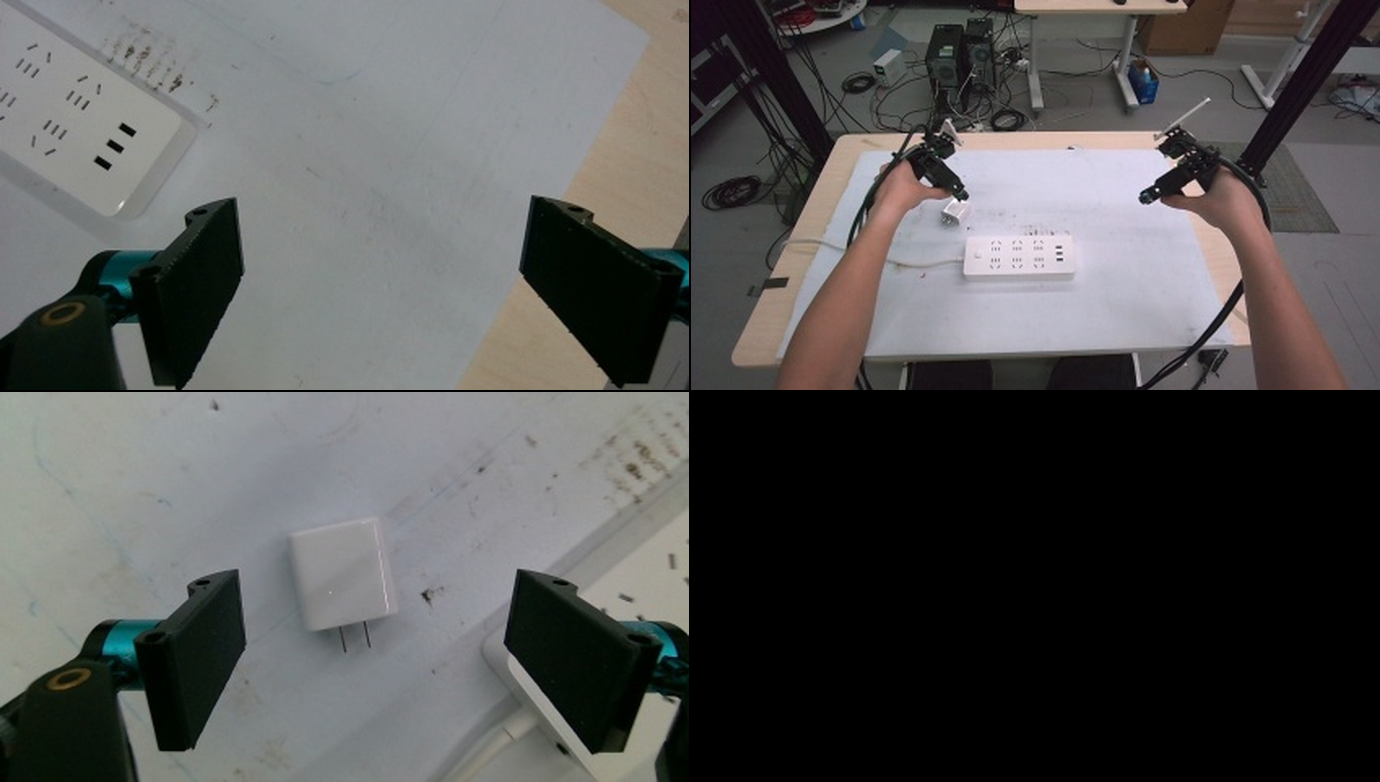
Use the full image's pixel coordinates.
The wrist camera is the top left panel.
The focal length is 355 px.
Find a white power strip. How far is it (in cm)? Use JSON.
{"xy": [76, 122], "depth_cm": 24.2}
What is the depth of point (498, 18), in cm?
29.9
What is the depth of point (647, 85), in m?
0.301
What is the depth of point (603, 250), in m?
0.073
